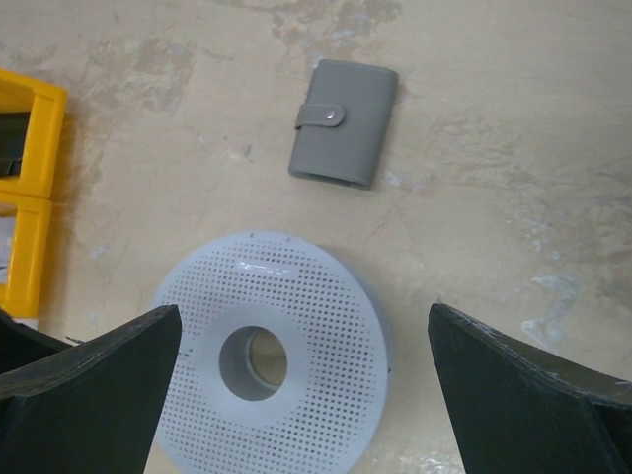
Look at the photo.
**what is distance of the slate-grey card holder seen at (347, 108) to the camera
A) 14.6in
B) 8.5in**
A)

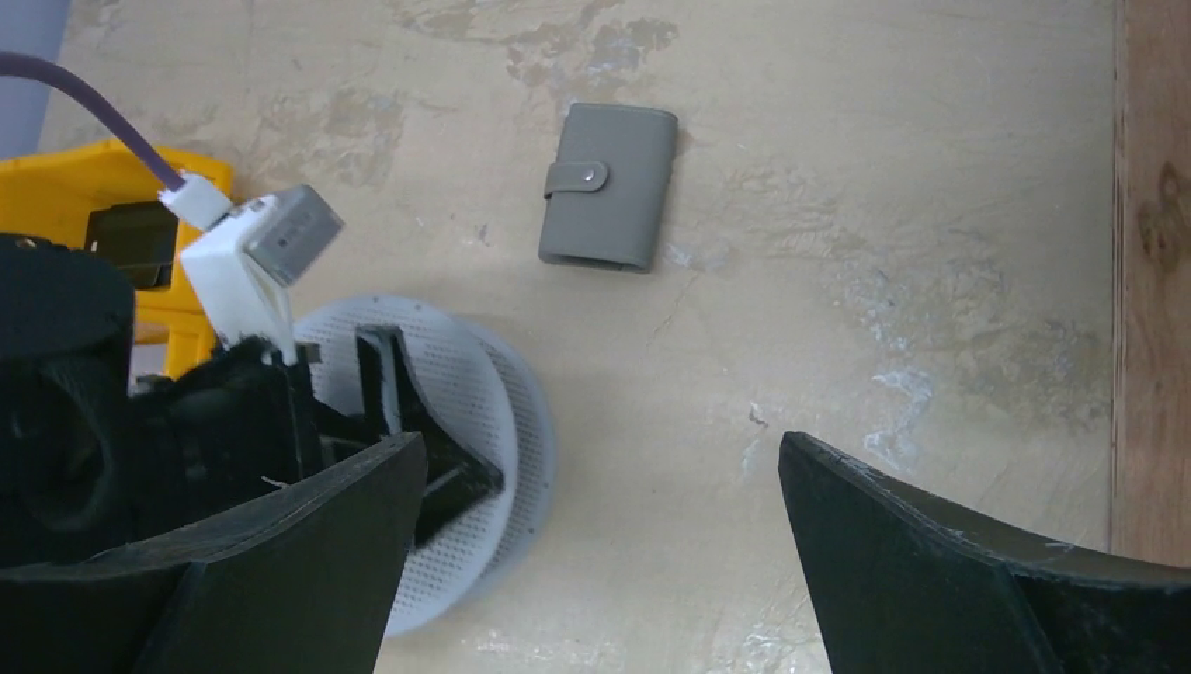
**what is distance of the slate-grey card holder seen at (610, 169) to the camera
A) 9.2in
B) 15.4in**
B)

